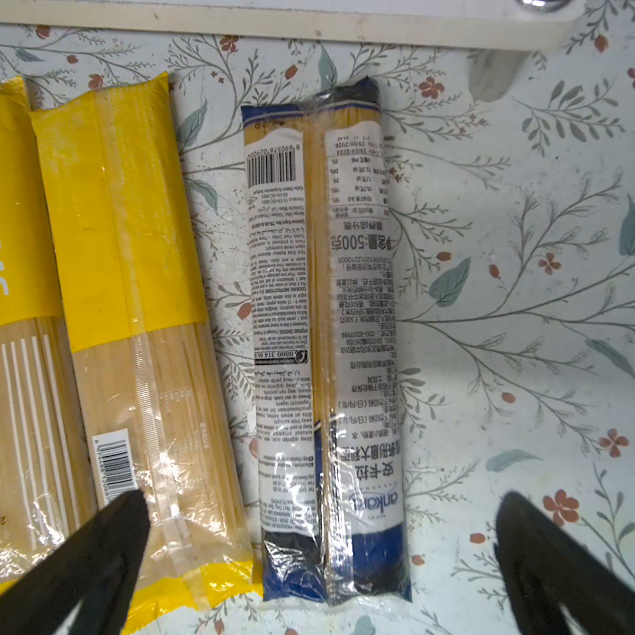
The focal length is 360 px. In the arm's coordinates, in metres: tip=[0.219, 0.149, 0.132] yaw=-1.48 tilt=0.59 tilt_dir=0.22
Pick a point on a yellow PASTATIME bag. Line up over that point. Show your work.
Yellow PASTATIME bag: pixel (154, 415)
Going straight down, the gripper lands at: (333, 433)
Gap right in the picture ≈ -0.100 m
Gap up in the picture ≈ 0.009 m
Picture right, in the arm's axes = (cos(yaw), sin(yaw)) = (cos(-1.48), sin(-1.48)) = (0.091, -0.996)
Picture up, in the arm's axes = (-sin(yaw), cos(yaw)) = (0.996, 0.091)
Move = gap right × picture right + gap up × picture up = -0.100 × (0.091, -0.996) + 0.009 × (0.996, 0.091) = (0.000, 0.100) m
New position = tip + move = (0.219, 0.149) + (0.000, 0.100) = (0.219, 0.249) m
Distance to move = √(0.000² + 0.100²) = 0.100 m
Already lined up (within 0.02 m)? 0.100 ≥ 0.02, so no
